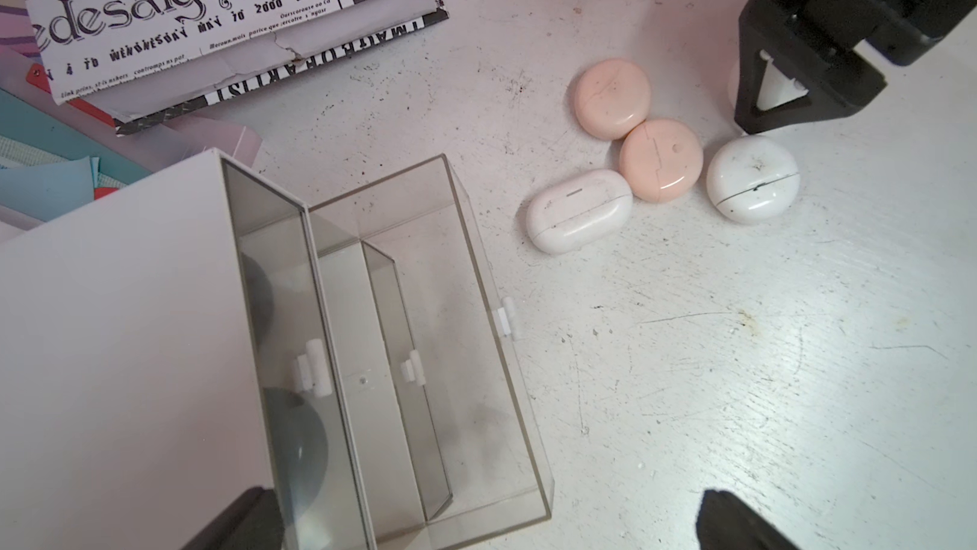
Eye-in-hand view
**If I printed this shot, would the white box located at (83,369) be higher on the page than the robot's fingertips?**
Yes.

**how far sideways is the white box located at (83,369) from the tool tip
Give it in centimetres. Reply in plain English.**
Laterally, the white box located at (83,369) lies away from the gripper tips by 14.3 cm left.

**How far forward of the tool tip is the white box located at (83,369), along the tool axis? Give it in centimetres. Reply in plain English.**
Depth-wise, along the approach, the white box located at (83,369) lies in front of the fingers by 4.7 cm.

